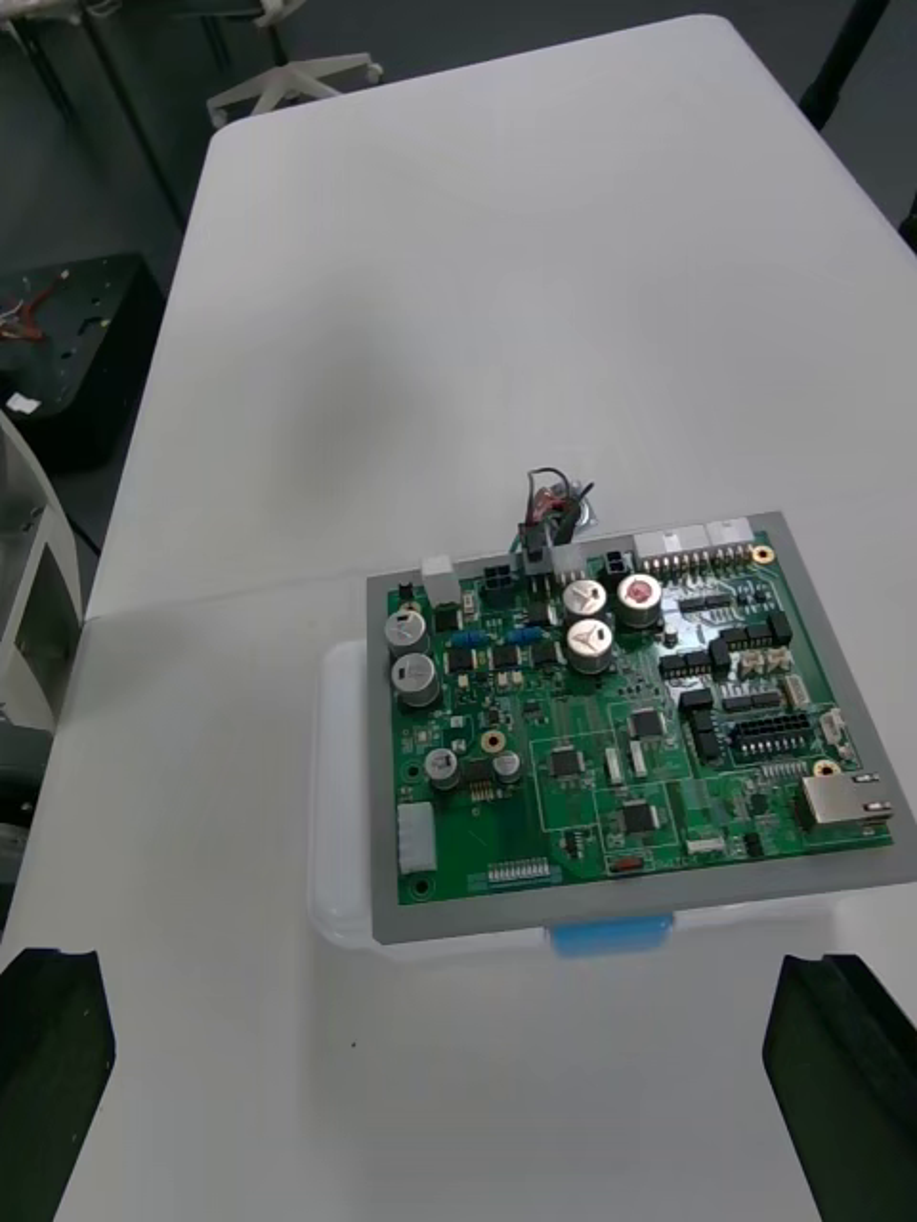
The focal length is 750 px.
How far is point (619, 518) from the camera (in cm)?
52.9
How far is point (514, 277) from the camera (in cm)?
72.6
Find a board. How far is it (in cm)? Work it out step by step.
Location: (568, 808)
Endpoints: (391, 751), (830, 688)
Span in the image = √((830 - 391)² + (751 - 688)²) = 443 px
Real span ≈ 17.2 cm
Depth = focal length · real span / span in the image = 750 · 17.2 / 443 = 29.1 cm
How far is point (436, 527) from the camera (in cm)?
55.5
